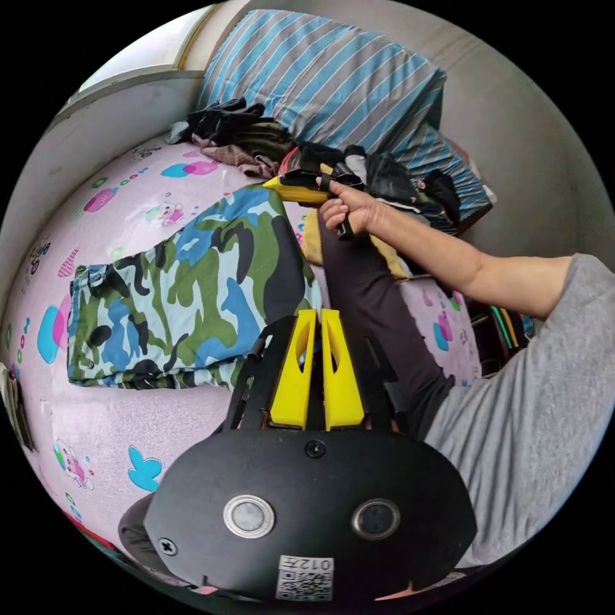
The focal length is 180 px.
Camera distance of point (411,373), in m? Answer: 0.299 m or so.
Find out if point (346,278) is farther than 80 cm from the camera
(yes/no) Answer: No.
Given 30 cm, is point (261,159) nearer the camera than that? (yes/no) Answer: No.
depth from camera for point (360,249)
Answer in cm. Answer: About 42.0 cm.
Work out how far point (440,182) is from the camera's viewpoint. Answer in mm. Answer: The camera is 804 mm from point (440,182).
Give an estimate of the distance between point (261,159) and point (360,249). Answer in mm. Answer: About 574 mm apart.
